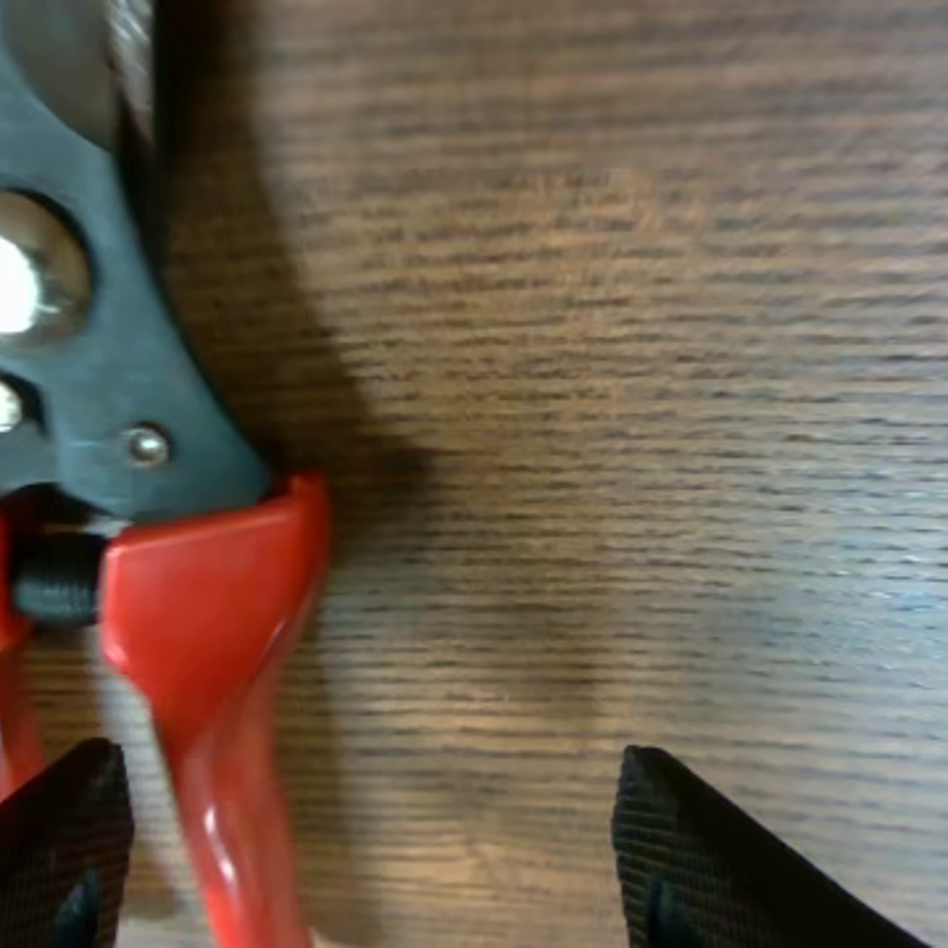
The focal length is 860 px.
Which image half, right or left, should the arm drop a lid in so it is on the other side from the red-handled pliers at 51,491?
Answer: right
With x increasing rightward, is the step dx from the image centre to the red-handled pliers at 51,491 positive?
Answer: no
